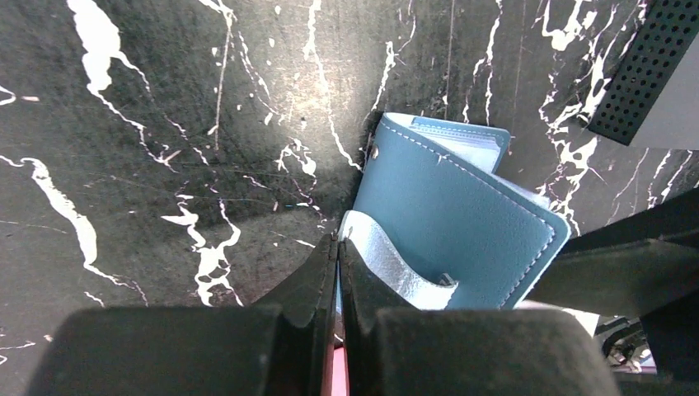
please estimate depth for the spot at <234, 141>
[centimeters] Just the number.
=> 13.9
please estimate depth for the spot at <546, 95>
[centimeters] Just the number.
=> 18.1
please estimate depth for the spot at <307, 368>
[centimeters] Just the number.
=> 5.2
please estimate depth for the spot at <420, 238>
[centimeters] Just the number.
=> 14.2
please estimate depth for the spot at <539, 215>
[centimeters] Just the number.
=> 10.7
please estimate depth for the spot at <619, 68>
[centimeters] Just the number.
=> 18.8
